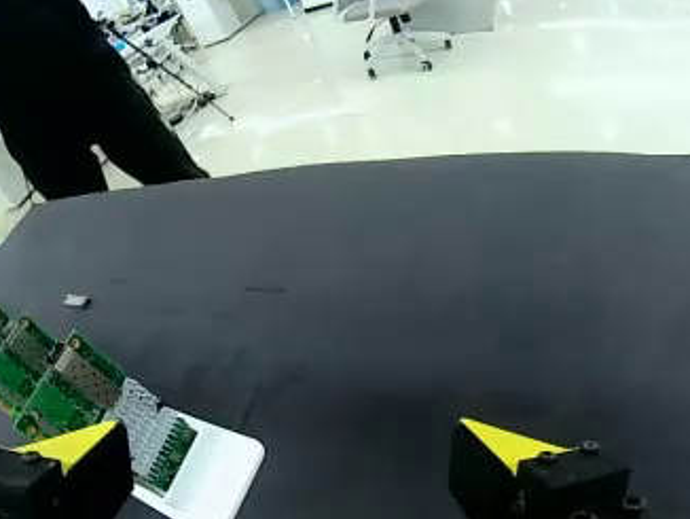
pixel column 233, row 83 depth estimate: 11.0 feet.
pixel column 299, row 384 depth: 1.0 feet.
pixel column 278, row 13 depth value: 15.2 feet.
depth of pixel column 282, row 15: 14.8 feet.
pixel column 231, row 43 depth: 14.5 feet.
pixel column 343, row 130-pixel column 295, row 257 closer to camera: Pixel column 295, row 257.
